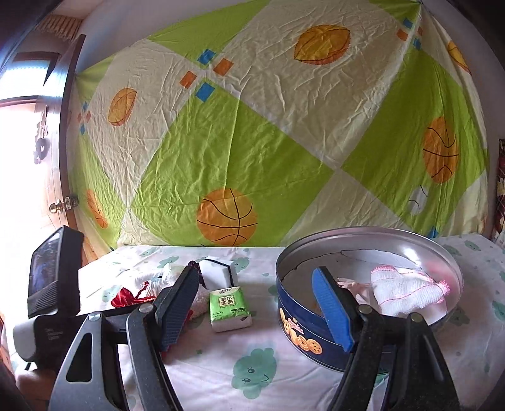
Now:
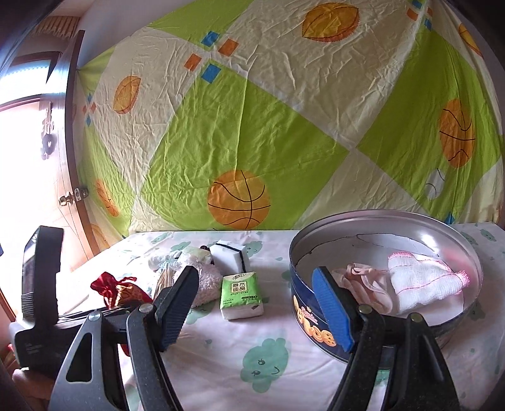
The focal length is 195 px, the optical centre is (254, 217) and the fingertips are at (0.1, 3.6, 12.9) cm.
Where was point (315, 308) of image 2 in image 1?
[301, 319]
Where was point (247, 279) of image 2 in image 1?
[234, 293]
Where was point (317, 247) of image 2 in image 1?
[302, 263]
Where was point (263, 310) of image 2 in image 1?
[251, 322]
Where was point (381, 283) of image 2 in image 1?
[364, 295]
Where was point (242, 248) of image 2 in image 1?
[230, 263]
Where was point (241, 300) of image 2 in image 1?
[231, 312]
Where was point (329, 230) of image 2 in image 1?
[313, 247]
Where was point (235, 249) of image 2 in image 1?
[223, 264]
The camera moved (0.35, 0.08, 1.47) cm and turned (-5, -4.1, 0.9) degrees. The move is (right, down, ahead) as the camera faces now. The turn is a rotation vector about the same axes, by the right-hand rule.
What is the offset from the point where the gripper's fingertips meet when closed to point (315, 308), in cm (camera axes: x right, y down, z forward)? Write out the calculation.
In image 1: (301, 319)
Lens distortion: too large to triangulate
Depth ≈ 15.3 cm
Right of the camera ≈ 5.4 cm
Down from the camera ≈ 8.1 cm
From the fingertips = (right, down, depth) - fingertips = (5.4, 8.1, 15.3) - (0.1, 3.6, 12.9) = (5.3, 4.5, 2.4) cm
Between the fingers? no
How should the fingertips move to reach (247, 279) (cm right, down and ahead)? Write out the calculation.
In image 1: (234, 293)
Lens distortion: small
Corrected for the turn = (234, 293) rotated by (5, 4.1, -0.9) degrees = (249, 274)
Disparity in y = 274 - 279 = -5 px, too small to triangulate
Depth ≈ 25.6 cm
Right of the camera ≈ -0.9 cm
Down from the camera ≈ 8.5 cm
From the fingertips = (right, down, depth) - fingertips = (-0.9, 8.5, 25.6) - (0.1, 3.6, 12.9) = (-1.0, 4.9, 12.7) cm
Between the fingers? no
